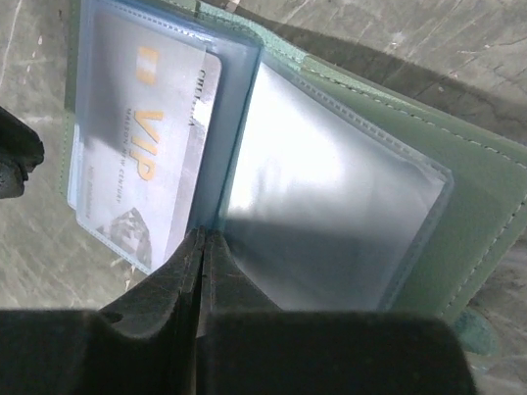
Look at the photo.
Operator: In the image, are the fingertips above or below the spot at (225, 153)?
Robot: In the image, the fingertips are below the spot at (225, 153).
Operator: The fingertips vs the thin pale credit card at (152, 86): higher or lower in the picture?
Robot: The fingertips are lower in the picture.
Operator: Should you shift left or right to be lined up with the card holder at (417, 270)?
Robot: I'm going with right.
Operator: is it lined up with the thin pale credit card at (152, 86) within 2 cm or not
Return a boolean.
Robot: false
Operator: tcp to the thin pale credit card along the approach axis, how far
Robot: Estimated 3.1 cm.
